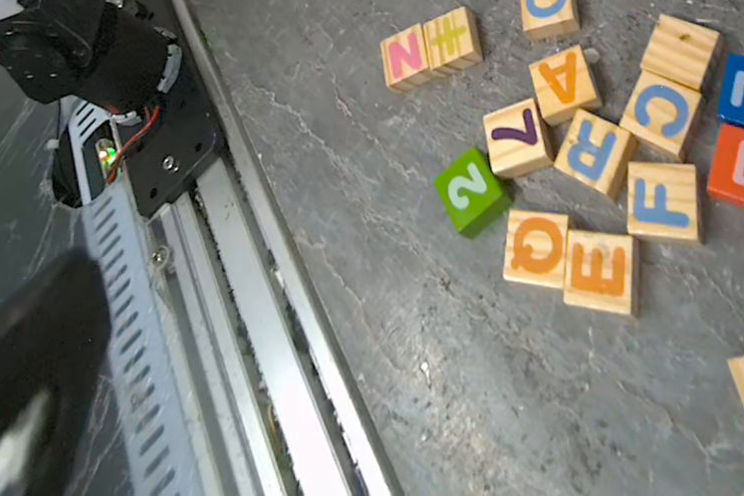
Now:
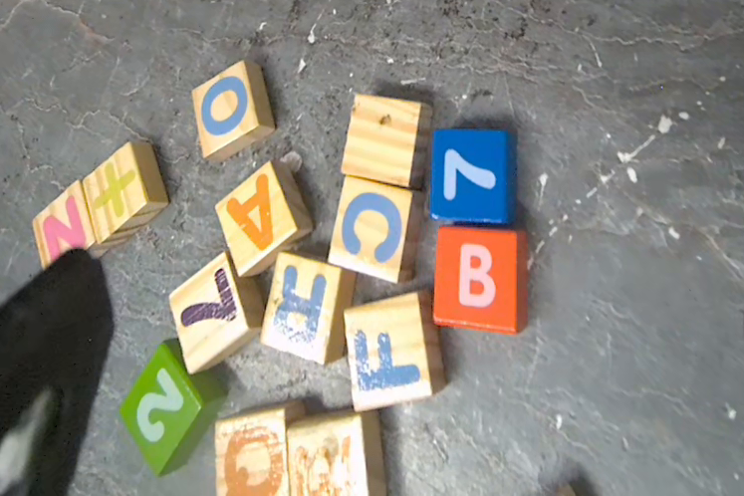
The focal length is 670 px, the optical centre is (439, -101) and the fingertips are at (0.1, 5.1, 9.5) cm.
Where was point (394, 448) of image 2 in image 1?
[649, 277]
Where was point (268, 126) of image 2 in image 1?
[576, 24]
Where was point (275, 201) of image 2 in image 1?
[580, 73]
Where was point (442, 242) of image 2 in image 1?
[724, 134]
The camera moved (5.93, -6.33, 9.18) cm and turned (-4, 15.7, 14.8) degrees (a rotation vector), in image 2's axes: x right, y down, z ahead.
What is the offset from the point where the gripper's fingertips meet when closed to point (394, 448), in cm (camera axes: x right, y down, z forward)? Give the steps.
Match in image 1: (649, 277)
Lens distortion: small
With the camera's turn undone = (649, 277) rotated by (4, -15.7, -14.8) degrees = (532, 160)
Parallax in y = 160 - 448 = -288 px
Pixels from centre = 160 - (-101) = 261 px
Depth = (focal length * move down - pixels from centre * move ahead) / parallax = (670 * (-6.33) - 261 * 9.18) / (-288) = (-4241.1 - 2395.98) / (-288) = -6637.08 / (-288) = 23.0 cm
Right of the camera ~ -1.5 cm
Down from the camera ~ 17.6 cm
From the fingertips = (right, down, depth) - fingertips = (-1.5, 17.6, 23.0) - (0.1, 5.1, 9.5) = (-1.6, 12.5, 13.5) cm
Would closing now pinch that exact spot? no
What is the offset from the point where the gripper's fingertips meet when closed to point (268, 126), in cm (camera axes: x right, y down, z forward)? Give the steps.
Match in image 1: (576, 24)
Lens distortion: small
With the camera's turn undone = (576, 24) rotated by (4, -15.7, -14.8) degrees = (412, -40)
Parallax in y = -40 - 126 = -166 px
Pixels from centre = -40 - (-101) = 61 px
Depth = (focal length * move down - pixels from centre * move ahead) / parallax = (670 * (-6.33) - 61 * 9.18) / (-166) = (-4241.1 - 559.98) / (-166) = -4801.08 / (-166) = 28.9 cm
Right of the camera ~ -7.4 cm
Down from the camera ~ 9.2 cm
From the fingertips = (right, down, depth) - fingertips = (-7.4, 9.2, 28.9) - (0.1, 5.1, 9.5) = (-7.5, 4.1, 19.4) cm
Would closing now pinch that exact spot? no
